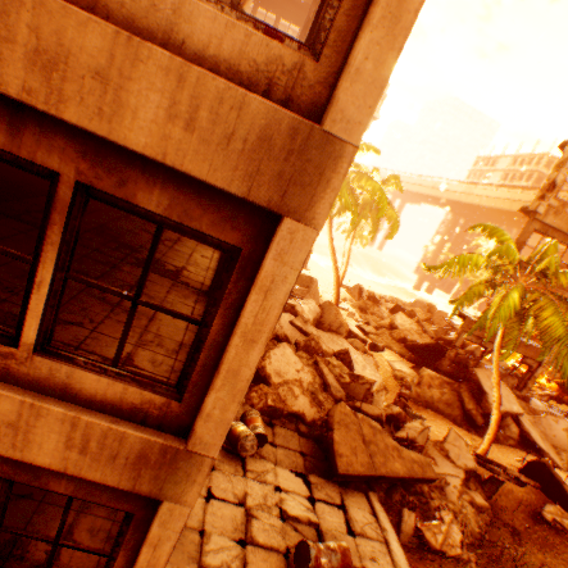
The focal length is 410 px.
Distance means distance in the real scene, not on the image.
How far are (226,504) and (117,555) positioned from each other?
12.7 ft

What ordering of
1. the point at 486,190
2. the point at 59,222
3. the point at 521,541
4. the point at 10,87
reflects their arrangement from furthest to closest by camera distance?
the point at 486,190 > the point at 521,541 > the point at 59,222 > the point at 10,87

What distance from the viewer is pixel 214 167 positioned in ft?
10.3

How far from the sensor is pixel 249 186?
318cm

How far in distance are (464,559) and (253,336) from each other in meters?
9.82

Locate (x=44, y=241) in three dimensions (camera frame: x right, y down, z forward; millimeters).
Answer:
(-1939, -328, 3280)

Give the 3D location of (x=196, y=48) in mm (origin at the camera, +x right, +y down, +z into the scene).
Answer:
(-621, -1634, 3044)

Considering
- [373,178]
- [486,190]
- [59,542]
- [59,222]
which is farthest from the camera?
[486,190]

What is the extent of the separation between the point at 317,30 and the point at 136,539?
16.4ft

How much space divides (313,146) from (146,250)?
24.5 ft

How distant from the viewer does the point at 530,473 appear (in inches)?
612

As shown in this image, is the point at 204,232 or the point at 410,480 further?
the point at 410,480

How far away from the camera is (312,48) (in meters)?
3.19

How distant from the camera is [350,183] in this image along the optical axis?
25811mm

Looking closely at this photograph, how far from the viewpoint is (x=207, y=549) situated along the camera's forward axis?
6.51 meters

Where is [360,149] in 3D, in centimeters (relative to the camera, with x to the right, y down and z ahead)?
(449, -782, 2555)

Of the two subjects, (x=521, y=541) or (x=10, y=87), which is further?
(x=521, y=541)

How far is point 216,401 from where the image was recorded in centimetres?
364

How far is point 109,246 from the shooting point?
8824 millimetres

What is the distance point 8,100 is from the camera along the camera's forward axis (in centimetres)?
301

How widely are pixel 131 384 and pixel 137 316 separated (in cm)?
267

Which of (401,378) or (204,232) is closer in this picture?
(204,232)

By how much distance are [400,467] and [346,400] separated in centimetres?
323
